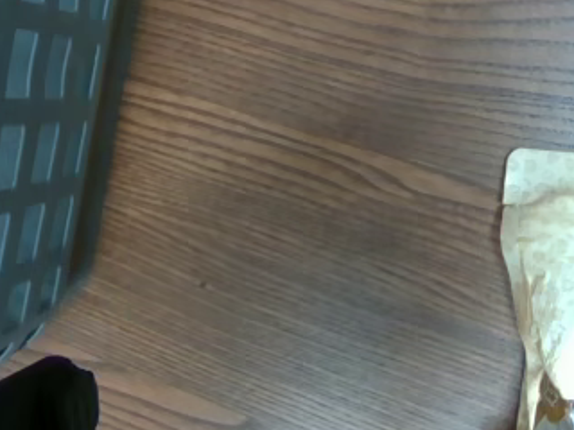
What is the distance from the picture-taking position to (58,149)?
26.7 cm

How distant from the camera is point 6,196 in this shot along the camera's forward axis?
24.4cm

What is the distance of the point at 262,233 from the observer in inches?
12.41

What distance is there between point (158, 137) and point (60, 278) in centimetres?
8.7

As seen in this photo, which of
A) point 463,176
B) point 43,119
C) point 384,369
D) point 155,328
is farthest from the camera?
point 155,328

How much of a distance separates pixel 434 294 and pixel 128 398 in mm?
192

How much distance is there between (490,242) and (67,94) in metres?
0.205

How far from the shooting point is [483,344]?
0.286m

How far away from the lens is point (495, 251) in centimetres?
27.7

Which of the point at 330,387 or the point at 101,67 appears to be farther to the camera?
the point at 330,387

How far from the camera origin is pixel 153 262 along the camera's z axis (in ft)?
1.114

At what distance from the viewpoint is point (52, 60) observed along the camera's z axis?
0.245m

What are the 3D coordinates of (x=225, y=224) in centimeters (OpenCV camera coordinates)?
(-3.2, 0.5, 32.2)

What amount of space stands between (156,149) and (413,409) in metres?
0.195

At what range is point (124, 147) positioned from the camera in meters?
0.334

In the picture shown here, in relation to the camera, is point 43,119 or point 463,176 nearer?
point 43,119

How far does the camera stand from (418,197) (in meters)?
0.285

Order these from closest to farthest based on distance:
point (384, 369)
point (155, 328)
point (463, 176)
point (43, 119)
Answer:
1. point (43, 119)
2. point (463, 176)
3. point (384, 369)
4. point (155, 328)

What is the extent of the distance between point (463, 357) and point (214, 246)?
14.4 centimetres

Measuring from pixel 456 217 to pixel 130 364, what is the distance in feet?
0.679

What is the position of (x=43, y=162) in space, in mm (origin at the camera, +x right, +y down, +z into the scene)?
(-101, -23, 260)

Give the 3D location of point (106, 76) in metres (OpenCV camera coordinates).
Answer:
(-0.088, -0.070, 0.301)
